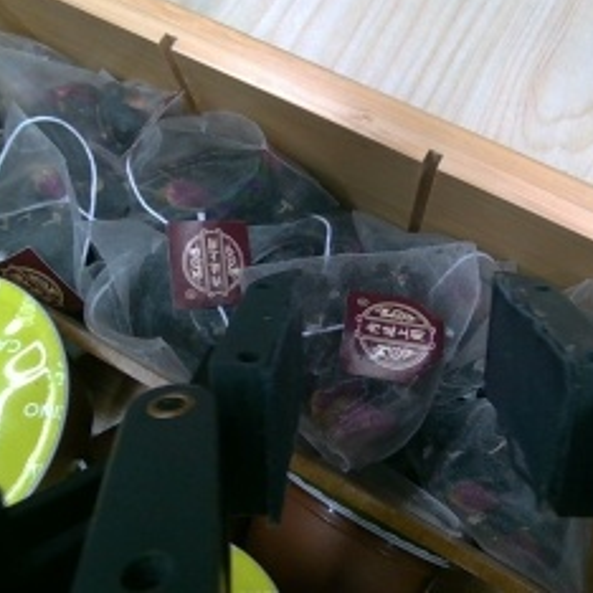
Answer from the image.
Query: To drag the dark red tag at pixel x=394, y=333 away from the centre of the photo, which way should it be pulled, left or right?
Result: right
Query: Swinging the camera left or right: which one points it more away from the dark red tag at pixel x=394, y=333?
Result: left
